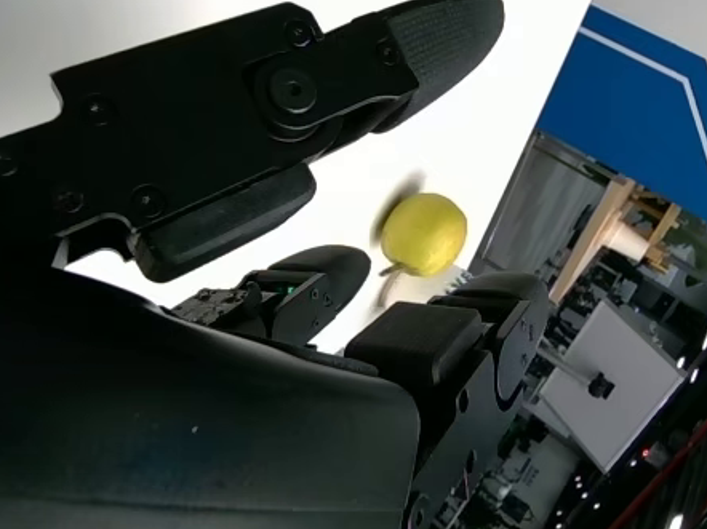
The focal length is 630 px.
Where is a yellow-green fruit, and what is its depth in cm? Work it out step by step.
Position in the image: (426, 227)
Opposite edges: (401, 268), (447, 199)
Size in the image = √((447 - 401)² + (268 - 199)²) = 83 px
Actual size ≈ 7.1 cm
Distance = focal length × actual size / size in the image = 630 × 7.1 / 83 = 53.9 cm
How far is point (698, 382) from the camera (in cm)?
489.5
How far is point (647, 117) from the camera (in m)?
1.20
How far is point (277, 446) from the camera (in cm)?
6.9
